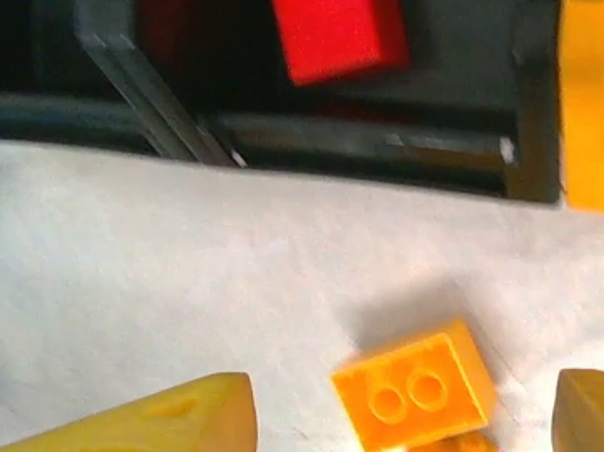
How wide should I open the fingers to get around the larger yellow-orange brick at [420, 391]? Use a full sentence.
Edge to edge, the larger yellow-orange brick at [420, 391] spans 1.4in.

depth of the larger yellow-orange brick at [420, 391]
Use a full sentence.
The larger yellow-orange brick at [420, 391] is at a depth of 8.6in.

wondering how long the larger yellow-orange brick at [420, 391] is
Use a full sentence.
The longest visible dimension of the larger yellow-orange brick at [420, 391] is 2.0in.

